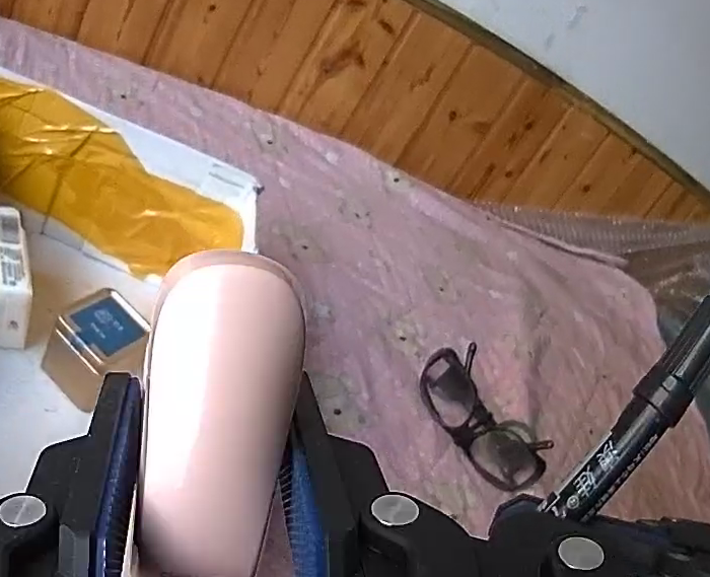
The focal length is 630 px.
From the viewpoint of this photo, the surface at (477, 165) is 35 inches away.
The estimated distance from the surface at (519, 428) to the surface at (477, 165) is 17 inches.
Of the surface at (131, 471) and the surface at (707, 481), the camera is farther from the surface at (707, 481).
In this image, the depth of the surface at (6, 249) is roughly 13 inches.
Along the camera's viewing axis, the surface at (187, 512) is 3 inches out.
